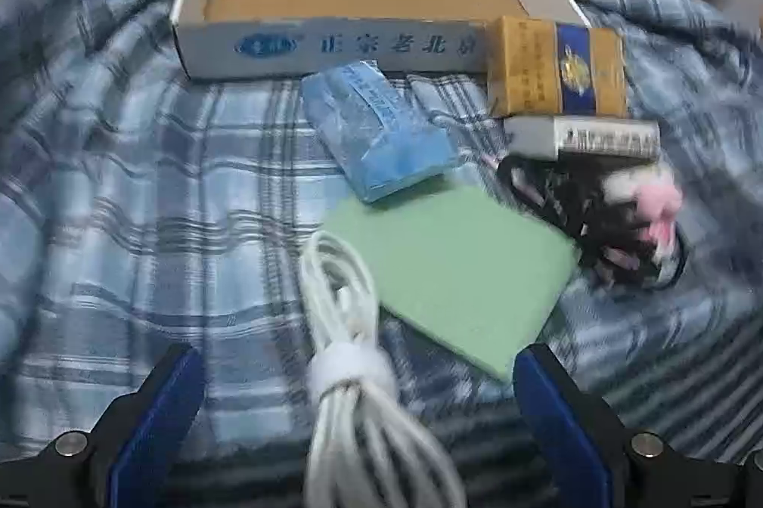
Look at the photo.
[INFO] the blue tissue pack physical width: 4.0 centimetres
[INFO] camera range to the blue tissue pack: 18.6 centimetres
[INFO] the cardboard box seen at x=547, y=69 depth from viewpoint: 22.3 centimetres
